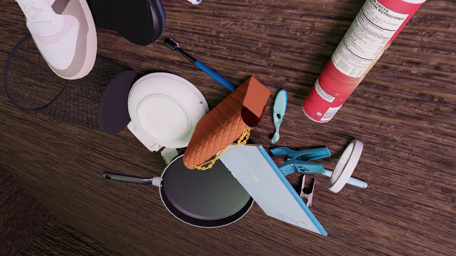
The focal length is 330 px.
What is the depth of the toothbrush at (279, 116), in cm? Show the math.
Edge pixels: (283, 89), (272, 143)
Actual span across the line of sight ≈ 9.9 cm
Apparent span = √((283 − 272)² + (143 − 89)²) = 55 px
Depth = focal length × actual span / apparent span = 330 × 9.9 / 55 = 59.4 cm
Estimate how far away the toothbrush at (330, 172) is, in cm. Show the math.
Edge pixels: (286, 159), (367, 186)
Actual span across the line of sight ≈ 16.4 cm
Apparent span = √((367 − 286)² + (186 − 159)²) = 85 px
Depth = focal length × actual span / apparent span = 330 × 16.4 / 85 = 63.7 cm
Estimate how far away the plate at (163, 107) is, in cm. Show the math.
Edge pixels: (128, 110), (209, 110)
Actual span across the line of sight ≈ 16.9 cm
Apparent span = 209 − 128 = 81 px
Depth = focal length × actual span / apparent span = 330 × 16.9 / 81 = 68.9 cm
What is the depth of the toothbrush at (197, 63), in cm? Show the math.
Edge pixels: (165, 39), (233, 90)
Actual span across the line of sight ≈ 15.4 cm
Apparent span = √((233 − 165)² + (90 − 39)²) = 85 px
Depth = focal length × actual span / apparent span = 330 × 15.4 / 85 = 59.8 cm
